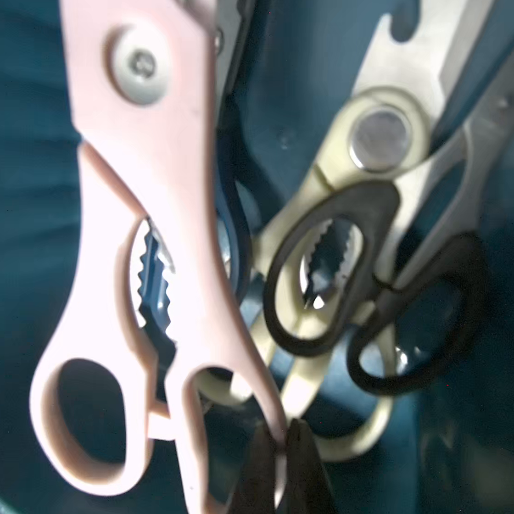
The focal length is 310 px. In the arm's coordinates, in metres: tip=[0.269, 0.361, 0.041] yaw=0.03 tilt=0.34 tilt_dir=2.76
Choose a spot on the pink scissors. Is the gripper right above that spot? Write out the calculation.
Pink scissors: pixel (137, 40)
Spot straight below the gripper: (286, 438)
Error right in the image ≈ -0.024 m
Error up in the image ≈ 0.097 m
Image right, in the arm's axes = (cos(yaw), sin(yaw)) = (cos(0.03), sin(0.03)) = (1.000, 0.030)
Image up, in the arm's axes = (-sin(yaw), cos(yaw)) = (-0.030, 1.000)
Move = error right × image right + error up × image up = -0.024 × (1.000, 0.030) + 0.097 × (-0.030, 1.000) = (-0.027, 0.096) m
New position = tip + move = (0.269, 0.361) + (-0.027, 0.096) = (0.242, 0.457) m
Length of the move = √((-0.027)² + 0.096²) = 0.100 m
Lined up (within 0.02 m)? 0.100 ≥ 0.02, so no
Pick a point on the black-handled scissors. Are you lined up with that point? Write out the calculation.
Black-handled scissors: pixel (379, 204)
Spot straight below the gripper: (286, 438)
Error right in the image ≈ 0.020 m
Error up in the image ≈ 0.066 m
Image right, in the arm's axes = (cos(yaw), sin(yaw)) = (cos(0.03), sin(0.03)) = (1.000, 0.030)
Image up, in the arm's axes = (-sin(yaw), cos(yaw)) = (-0.030, 1.000)
Move = error right × image right + error up × image up = 0.020 × (1.000, 0.030) + 0.066 × (-0.030, 1.000) = (0.018, 0.067) m
New position = tip + move = (0.269, 0.361) + (0.018, 0.067) = (0.287, 0.428) m
Length of the move = √(0.018² + 0.067²) = 0.069 m
Lined up (within 0.02 m)? 0.069 ≥ 0.02, so no
